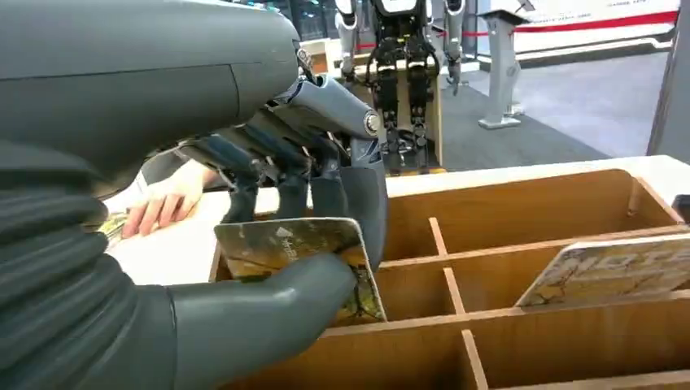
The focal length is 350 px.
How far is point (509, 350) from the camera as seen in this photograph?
0.123 meters

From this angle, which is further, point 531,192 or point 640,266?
point 531,192

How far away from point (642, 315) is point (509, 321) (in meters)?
0.042

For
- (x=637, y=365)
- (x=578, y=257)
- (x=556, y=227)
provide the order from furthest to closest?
(x=556, y=227), (x=637, y=365), (x=578, y=257)

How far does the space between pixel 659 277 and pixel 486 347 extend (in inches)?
2.18

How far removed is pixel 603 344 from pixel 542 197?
0.197 ft

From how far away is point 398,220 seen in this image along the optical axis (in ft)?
0.533

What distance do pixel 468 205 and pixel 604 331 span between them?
0.066 meters

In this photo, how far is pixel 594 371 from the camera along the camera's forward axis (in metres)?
0.127

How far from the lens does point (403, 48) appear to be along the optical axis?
1.824 m

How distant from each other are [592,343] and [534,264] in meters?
0.031

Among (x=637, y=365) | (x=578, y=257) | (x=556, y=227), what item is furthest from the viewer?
(x=556, y=227)

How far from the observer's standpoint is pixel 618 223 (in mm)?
155

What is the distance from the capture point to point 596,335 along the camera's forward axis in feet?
0.392

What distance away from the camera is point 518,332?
0.120 meters

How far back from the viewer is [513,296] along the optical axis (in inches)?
5.53

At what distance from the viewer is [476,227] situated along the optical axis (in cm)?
16.0

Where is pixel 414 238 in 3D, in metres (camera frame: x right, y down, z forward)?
(0.033, 0.019, 0.165)

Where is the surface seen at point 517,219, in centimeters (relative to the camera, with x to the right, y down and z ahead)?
(7.8, 1.0, 15.8)

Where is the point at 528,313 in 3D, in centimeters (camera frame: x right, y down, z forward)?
(6.1, 3.9, 11.7)

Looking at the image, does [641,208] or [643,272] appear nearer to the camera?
[643,272]

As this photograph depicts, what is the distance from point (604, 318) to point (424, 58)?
1.889m

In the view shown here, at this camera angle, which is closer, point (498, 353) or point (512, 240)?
point (498, 353)
